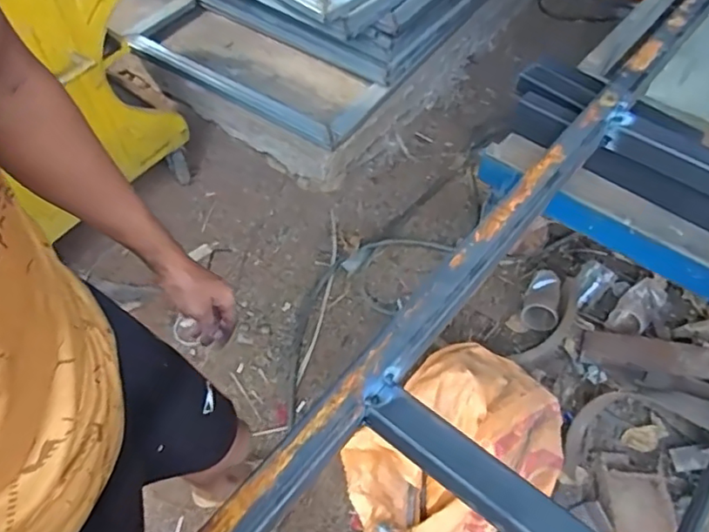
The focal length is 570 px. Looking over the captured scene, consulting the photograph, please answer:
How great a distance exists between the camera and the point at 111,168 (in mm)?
530

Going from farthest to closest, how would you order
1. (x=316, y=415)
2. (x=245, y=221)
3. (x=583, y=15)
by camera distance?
1. (x=583, y=15)
2. (x=245, y=221)
3. (x=316, y=415)

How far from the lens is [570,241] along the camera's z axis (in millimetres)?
1707

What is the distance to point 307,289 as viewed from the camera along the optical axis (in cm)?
161.5

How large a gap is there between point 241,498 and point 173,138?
137.0 centimetres

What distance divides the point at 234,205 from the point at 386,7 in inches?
28.96

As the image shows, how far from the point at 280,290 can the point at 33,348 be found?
1267 mm

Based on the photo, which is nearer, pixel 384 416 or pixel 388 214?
pixel 384 416

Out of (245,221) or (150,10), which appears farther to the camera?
(150,10)

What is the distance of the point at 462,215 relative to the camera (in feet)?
5.849

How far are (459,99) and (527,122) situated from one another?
1.258 metres

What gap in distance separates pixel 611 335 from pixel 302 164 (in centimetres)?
97.5

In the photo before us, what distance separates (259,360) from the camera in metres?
1.490

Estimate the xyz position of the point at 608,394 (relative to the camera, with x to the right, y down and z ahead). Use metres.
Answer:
(0.608, 0.310, 1.397)

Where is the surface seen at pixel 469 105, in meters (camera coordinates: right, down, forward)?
(0.411, -0.572, 2.081)

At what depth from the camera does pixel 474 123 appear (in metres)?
2.037

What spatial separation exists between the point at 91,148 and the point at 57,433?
9.65 inches

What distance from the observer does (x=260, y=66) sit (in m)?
1.866

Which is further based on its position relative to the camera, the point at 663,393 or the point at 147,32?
the point at 147,32

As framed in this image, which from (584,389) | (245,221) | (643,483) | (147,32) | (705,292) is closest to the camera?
(705,292)

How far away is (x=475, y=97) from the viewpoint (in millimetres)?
2127

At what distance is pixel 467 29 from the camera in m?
2.030

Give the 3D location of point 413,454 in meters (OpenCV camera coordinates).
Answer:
(0.053, 0.171, 0.520)
